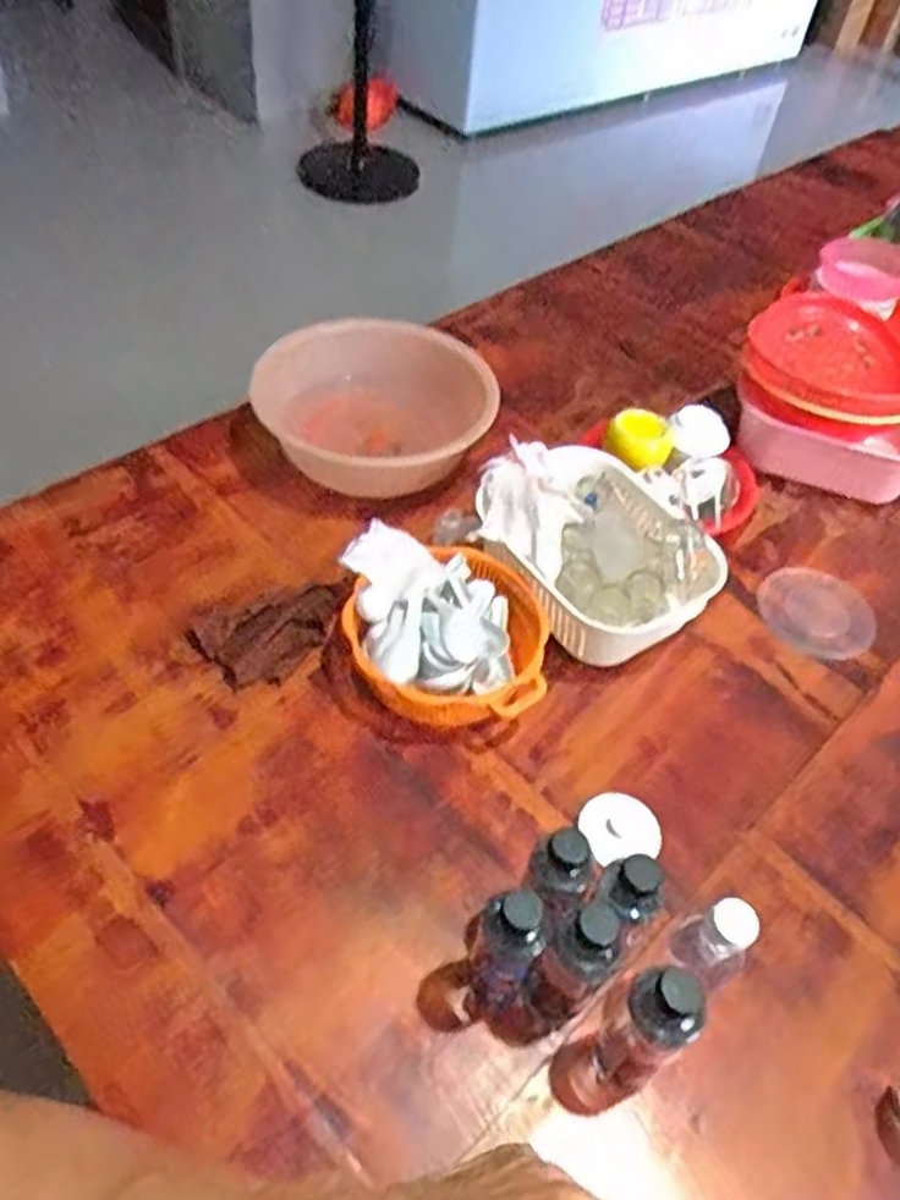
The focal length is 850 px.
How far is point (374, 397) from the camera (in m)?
1.135
